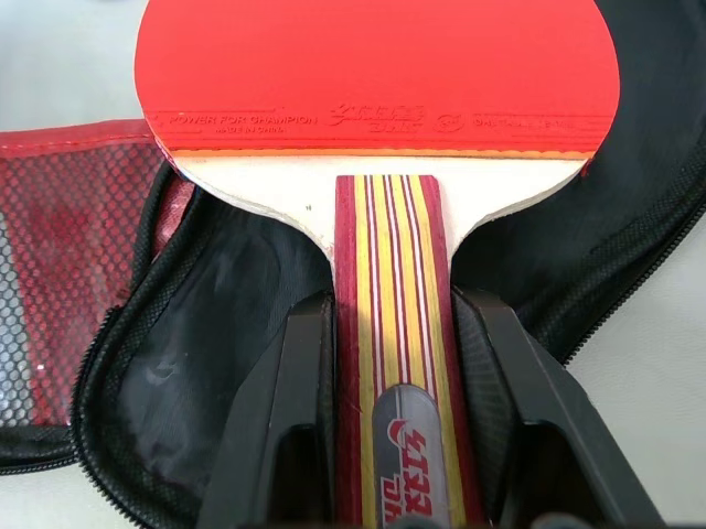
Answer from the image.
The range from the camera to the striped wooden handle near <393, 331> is 8.1 centimetres.
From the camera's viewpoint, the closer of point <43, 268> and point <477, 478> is point <477, 478>.
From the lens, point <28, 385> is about 14.7 centimetres away.
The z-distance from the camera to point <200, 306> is 14.1 centimetres.
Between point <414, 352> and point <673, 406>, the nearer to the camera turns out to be point <414, 352>.
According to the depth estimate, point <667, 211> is 14.1 centimetres from the camera.
